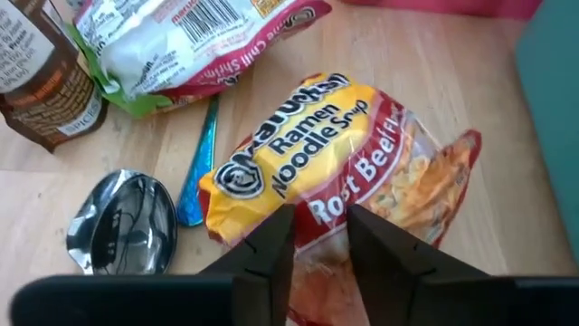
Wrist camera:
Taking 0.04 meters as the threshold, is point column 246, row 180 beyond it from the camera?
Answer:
yes
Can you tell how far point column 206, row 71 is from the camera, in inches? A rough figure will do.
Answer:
6 inches
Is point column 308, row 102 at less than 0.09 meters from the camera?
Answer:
no
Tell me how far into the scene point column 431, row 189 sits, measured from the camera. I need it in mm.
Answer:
104 millimeters
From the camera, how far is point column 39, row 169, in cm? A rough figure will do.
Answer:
16 centimeters
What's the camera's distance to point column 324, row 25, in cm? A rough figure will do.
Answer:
22 centimeters
